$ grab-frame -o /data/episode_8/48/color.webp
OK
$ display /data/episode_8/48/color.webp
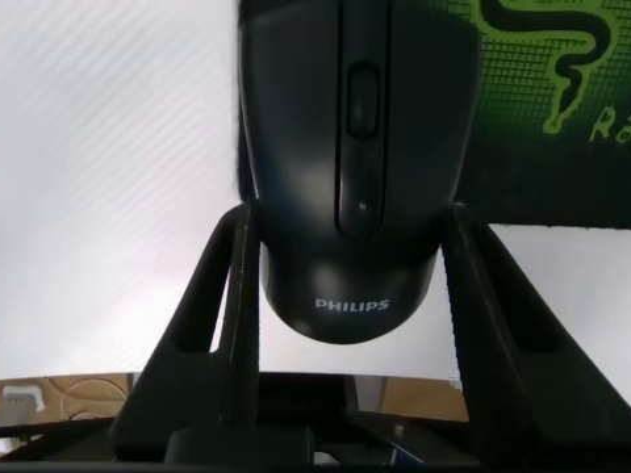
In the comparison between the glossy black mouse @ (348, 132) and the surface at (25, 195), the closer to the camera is the glossy black mouse @ (348, 132).
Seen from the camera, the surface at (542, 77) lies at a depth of 8.1 inches.
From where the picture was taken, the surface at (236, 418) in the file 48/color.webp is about 2.9 inches away.
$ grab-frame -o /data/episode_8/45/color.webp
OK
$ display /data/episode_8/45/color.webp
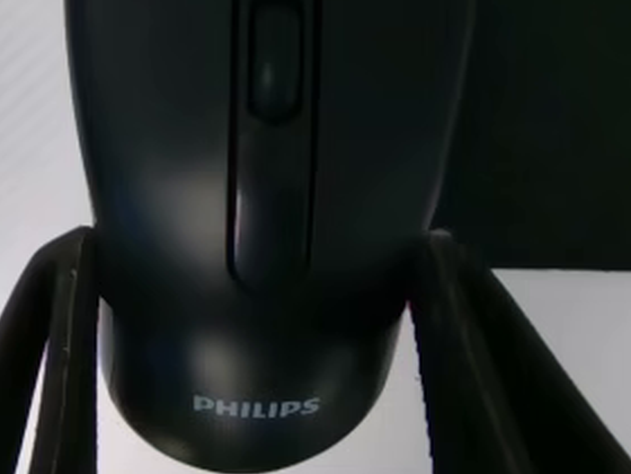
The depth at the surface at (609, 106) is 10.1 inches.
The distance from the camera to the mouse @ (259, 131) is 4.0 inches.
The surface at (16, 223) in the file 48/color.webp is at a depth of 8.6 inches.
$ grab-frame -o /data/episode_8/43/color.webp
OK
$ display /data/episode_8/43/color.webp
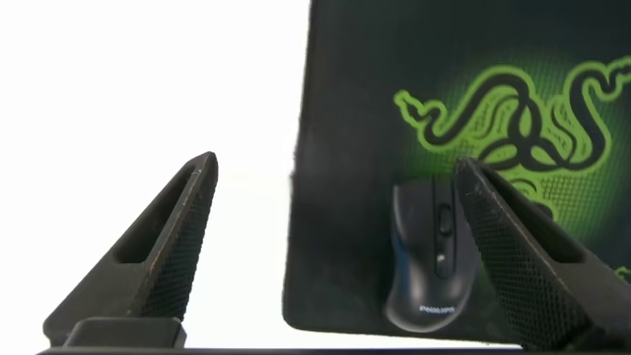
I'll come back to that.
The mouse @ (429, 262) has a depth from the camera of 7.0 inches.
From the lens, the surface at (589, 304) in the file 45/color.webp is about 11.6 inches away.
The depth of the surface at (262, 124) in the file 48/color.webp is 4.0 inches.
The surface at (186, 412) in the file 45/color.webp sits 4.4 inches from the camera.
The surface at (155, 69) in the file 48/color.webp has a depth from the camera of 7.4 inches.
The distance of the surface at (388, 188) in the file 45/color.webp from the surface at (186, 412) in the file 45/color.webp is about 1.8 inches.
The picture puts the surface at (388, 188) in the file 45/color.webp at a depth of 4.3 inches.
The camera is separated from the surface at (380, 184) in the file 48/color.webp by 4.0 inches.
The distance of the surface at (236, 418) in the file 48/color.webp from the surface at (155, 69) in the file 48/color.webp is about 6.6 inches.
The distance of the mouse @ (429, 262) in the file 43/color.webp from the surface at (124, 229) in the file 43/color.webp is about 7.5 inches.
